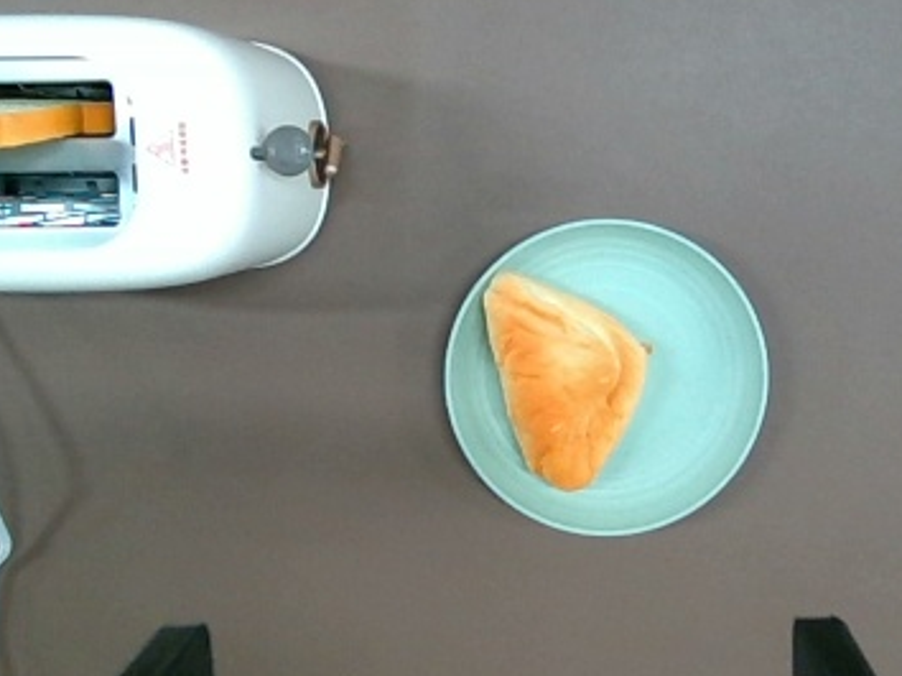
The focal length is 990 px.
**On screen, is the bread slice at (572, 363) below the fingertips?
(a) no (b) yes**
(a)

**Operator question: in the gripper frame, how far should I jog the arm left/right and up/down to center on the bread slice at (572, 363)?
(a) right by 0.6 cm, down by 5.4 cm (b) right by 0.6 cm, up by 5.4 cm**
(a)

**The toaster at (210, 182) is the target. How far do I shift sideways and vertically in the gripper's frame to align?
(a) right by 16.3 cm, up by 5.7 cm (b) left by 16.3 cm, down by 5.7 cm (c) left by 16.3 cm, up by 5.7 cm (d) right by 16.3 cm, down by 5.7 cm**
(c)

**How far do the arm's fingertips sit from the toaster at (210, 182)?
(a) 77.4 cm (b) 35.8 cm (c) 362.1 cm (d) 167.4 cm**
(b)

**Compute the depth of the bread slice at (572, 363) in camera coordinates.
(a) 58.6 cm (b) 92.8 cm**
(a)

